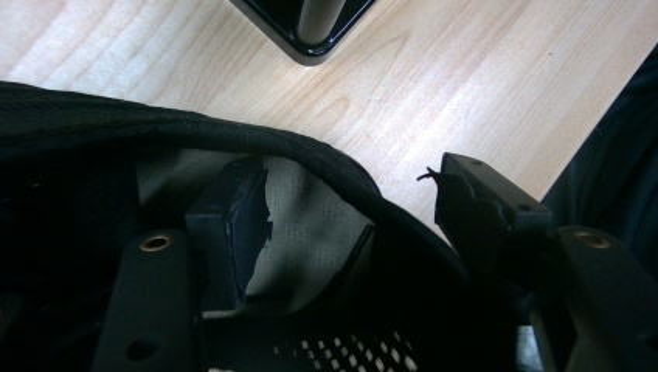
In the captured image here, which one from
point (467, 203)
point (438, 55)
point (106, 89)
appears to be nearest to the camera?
point (467, 203)

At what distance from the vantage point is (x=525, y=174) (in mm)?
200

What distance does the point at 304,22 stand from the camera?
14.2 cm

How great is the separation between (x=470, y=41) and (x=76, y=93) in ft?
0.662

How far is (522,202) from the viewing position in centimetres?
7.8

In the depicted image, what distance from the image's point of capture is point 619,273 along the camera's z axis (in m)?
0.061

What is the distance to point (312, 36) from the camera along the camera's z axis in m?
0.150

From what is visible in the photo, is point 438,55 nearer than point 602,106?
Yes

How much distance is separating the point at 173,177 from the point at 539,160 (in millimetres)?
205

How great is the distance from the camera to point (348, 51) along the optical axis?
0.176m

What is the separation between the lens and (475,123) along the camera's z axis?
193 millimetres

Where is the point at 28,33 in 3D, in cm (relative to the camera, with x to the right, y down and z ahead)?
(-13.1, -6.7, 14.7)

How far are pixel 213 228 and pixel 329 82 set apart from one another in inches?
4.73

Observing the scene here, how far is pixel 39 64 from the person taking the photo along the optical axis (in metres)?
0.147

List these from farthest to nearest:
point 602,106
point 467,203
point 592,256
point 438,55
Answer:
point 602,106 → point 438,55 → point 467,203 → point 592,256

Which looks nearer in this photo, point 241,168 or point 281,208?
point 241,168

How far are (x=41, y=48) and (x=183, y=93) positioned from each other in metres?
0.061

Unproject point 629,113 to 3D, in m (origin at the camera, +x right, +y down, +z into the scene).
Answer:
(0.267, -0.065, 0.298)

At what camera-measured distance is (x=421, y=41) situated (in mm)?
185

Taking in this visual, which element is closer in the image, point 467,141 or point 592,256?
point 592,256

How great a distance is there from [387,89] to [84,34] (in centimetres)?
14.6

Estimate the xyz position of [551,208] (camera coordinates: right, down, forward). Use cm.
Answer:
(18.8, 1.9, 28.2)

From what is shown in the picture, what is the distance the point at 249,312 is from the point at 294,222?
0.164 feet
